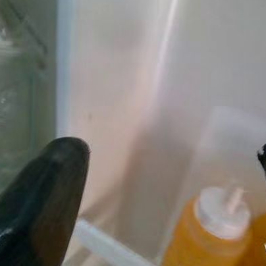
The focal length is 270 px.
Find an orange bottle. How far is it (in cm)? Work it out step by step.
Location: (208, 260)
Opposite edges: (180, 215), (242, 254)
Apparent size = √((242 - 180)² + (254 - 215)²) = 73 px
True size ≈ 4.6 cm
Distance = focal length × true size / apparent size = 270 × 4.6 / 73 = 17.0 cm
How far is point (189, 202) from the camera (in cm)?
18.6
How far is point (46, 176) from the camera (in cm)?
6.8
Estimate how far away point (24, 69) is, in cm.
33.1
